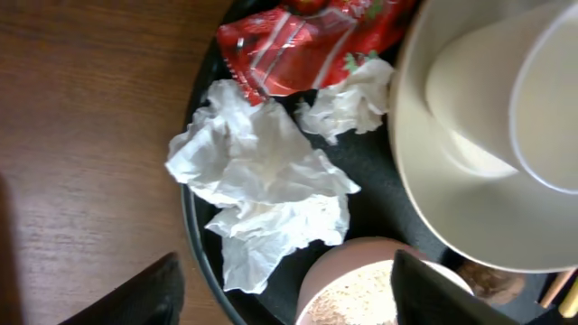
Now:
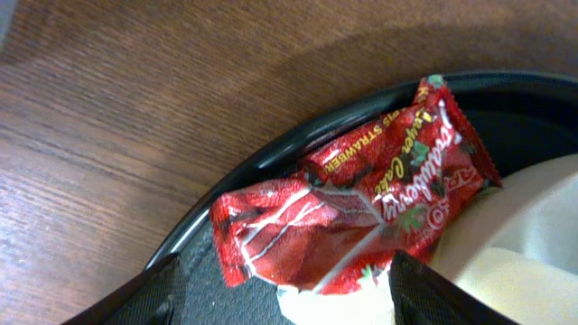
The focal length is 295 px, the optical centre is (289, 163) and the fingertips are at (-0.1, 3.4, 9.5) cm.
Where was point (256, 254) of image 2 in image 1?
[265, 73]
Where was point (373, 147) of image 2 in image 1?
out of view
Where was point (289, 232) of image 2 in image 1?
[284, 53]
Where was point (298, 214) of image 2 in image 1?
[288, 37]
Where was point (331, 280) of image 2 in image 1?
[325, 75]
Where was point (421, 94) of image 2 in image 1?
out of view
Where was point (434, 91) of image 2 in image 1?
out of view
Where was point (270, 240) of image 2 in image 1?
[272, 61]
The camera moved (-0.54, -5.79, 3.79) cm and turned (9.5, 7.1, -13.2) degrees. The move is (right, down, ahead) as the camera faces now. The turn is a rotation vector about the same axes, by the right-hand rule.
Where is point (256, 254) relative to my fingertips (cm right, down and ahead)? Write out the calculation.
Match in image 1: (265, 73)
Lens distortion: small
With the camera's turn undone = (265, 73) rotated by (-9.5, -7.1, 13.2) degrees = (245, 116)
Disparity in y = 116 - 254 = -138 px
Pixels from centre = 116 - 163 = -47 px
Depth = (focal length * move down - pixels from centre * move ahead) / disparity = (295 * (-5.79) - (-47) * 3.79) / (-138) = (-1708.05 - (-178.13)) / (-138) = -1529.92 / (-138) = 11.1 cm
Right of the camera = (x - centre x) * depth / focal length = (256 - 289) * 11.1 / 295 = -1.2 cm
Down from the camera = (y - centre y) * depth / focal length = (254 - 163) * 11.1 / 295 = 3.4 cm
Offset = (right, down, depth) - fingertips = (-1.2, 3.4, 11.1) - (-0.1, 3.4, 9.5) = (-1.1, 0.0, 1.6) cm
Between the fingers? maybe
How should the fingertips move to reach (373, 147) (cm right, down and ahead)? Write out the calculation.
Match in image 1: out of view, so can't triangulate
Estimated depth ≈ 11.9 cm
Right of the camera = (x - centre x) * depth / focal length = (373 - 289) * 11.9 / 295 = 3.4 cm
Down from the camera = (y - centre y) * depth / focal length = (147 - 163) * 11.9 / 295 = -0.6 cm
Offset = (right, down, depth) - fingertips = (3.4, -0.6, 11.9) - (-0.1, 3.4, 9.5) = (3.5, -4.0, 2.4) cm
Between the fingers? no
